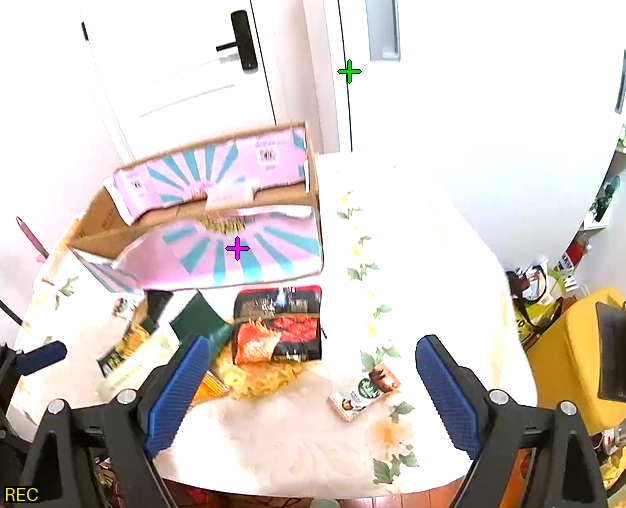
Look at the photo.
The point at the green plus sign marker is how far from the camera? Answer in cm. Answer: 32.8 centimetres
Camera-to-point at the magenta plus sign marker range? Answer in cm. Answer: 26.3 centimetres
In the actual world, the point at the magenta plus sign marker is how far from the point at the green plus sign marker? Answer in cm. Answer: 28.5 centimetres
